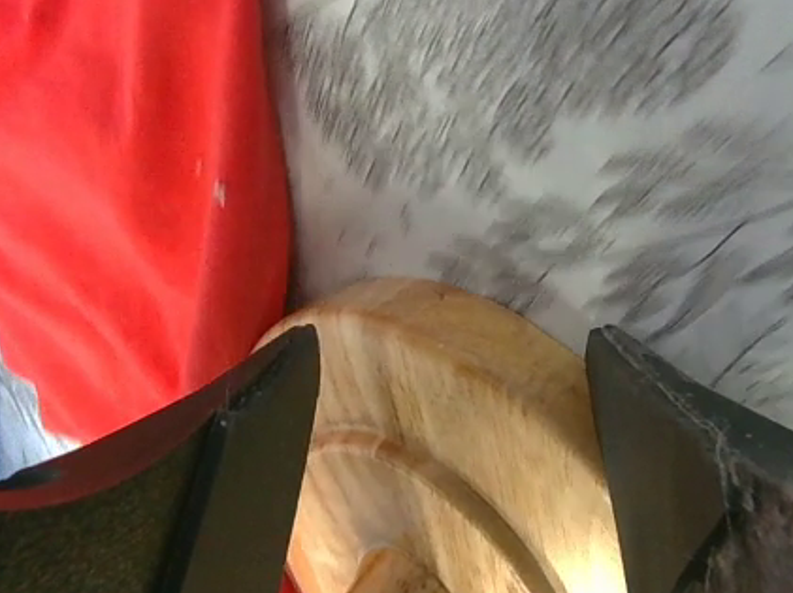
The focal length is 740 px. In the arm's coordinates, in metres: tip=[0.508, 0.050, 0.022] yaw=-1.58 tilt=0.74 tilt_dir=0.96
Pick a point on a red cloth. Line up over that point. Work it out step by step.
Red cloth: pixel (57, 72)
Spot straight below the gripper: (455, 333)
Error right in the picture ≈ -0.116 m
Error up in the picture ≈ 0.039 m
Picture right, in the arm's axes = (cos(yaw), sin(yaw)) = (cos(-1.58), sin(-1.58)) = (-0.009, -1.000)
Picture up, in the arm's axes = (-sin(yaw), cos(yaw)) = (1.000, -0.009)
Move = error right * picture right + error up * picture up = -0.116 * (-0.009, -1.000) + 0.039 * (1.000, -0.009) = (0.040, 0.116) m
New position = tip + move = (0.508, 0.050) + (0.040, 0.116) = (0.548, 0.166) m
Length of the move = sqrt(0.040^2 + 0.116^2) = 0.123 m
Lined up to begin with (within 0.02 m)? 0.123 >= 0.02, so no
